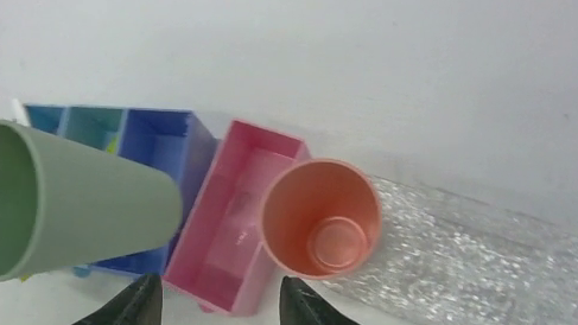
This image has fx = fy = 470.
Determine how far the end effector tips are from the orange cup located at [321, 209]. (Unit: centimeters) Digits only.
29.3

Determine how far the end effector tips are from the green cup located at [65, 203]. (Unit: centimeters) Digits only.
12.7

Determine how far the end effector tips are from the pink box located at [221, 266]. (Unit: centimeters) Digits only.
33.3

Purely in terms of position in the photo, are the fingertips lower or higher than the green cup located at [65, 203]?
lower

